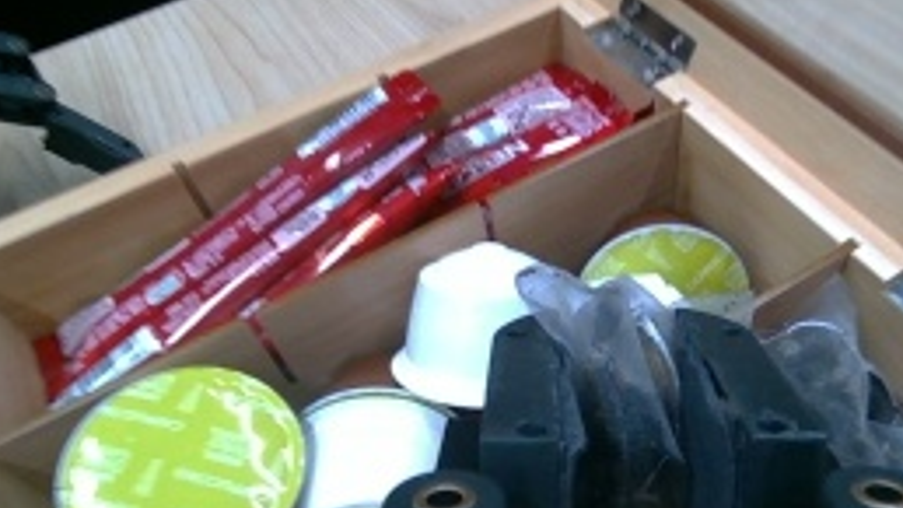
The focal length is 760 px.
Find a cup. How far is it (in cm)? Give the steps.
Location: (467, 299)
Edges: (440, 402), (488, 241)
Apparent size = sqrt((488 - 440)^2 + (402 - 241)^2) = 168 px
Actual size ≈ 4.4 cm
Depth = focal length * actual size / apparent size = 760 * 4.4 / 168 = 19.9 cm
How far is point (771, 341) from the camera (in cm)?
17.9
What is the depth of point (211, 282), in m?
0.222
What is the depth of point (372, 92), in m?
0.243
